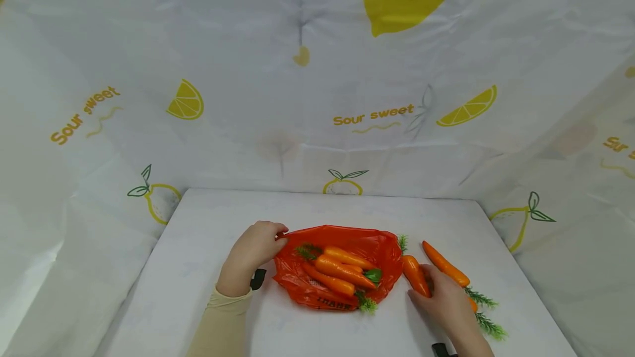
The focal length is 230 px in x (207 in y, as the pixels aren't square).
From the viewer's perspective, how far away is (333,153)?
61.2 centimetres

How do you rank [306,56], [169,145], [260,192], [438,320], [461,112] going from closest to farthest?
[306,56]
[438,320]
[461,112]
[169,145]
[260,192]

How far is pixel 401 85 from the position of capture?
444 mm

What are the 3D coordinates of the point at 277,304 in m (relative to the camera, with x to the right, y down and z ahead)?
(-0.077, 0.320, 0.533)

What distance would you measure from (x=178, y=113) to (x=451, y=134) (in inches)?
25.48

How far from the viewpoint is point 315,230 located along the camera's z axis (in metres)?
0.563

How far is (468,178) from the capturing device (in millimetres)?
681

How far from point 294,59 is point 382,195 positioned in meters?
0.534

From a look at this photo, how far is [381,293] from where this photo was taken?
0.521 meters

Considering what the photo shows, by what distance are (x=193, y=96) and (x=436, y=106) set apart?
0.512m

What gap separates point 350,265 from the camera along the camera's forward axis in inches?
22.51

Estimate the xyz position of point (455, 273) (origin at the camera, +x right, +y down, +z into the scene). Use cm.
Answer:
(35.8, 26.0, 57.4)

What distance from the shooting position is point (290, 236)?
0.558m

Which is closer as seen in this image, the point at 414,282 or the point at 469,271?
the point at 414,282

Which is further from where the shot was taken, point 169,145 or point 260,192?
point 260,192

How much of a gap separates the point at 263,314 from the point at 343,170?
1.453 ft

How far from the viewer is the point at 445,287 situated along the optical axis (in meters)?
0.483

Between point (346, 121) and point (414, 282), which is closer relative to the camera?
point (346, 121)

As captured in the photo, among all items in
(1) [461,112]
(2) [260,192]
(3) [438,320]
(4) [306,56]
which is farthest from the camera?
(2) [260,192]

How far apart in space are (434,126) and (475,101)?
94 millimetres

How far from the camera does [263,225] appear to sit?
49.4 centimetres

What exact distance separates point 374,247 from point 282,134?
42.5cm

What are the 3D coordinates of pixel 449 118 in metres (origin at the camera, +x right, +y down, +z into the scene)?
(0.319, -0.155, 0.536)
